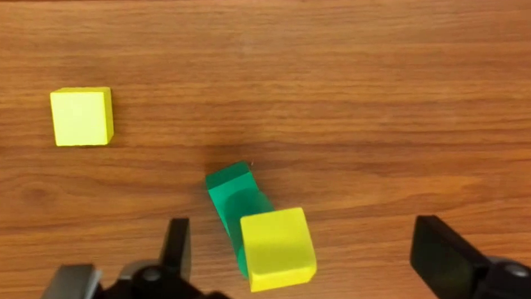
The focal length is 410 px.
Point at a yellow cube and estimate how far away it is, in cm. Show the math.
Pixel: (280, 256)
Endpoints: (272, 211), (285, 286)
Size in pixels = √((285 - 272)² + (286 - 211)²) = 76 px
Physical size ≈ 3.4 cm
Distance = focal length × physical size / size in pixels = 410 × 3.4 / 76 = 18.3 cm
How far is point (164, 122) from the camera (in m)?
0.267
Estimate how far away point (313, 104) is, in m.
0.273
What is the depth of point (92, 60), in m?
0.251
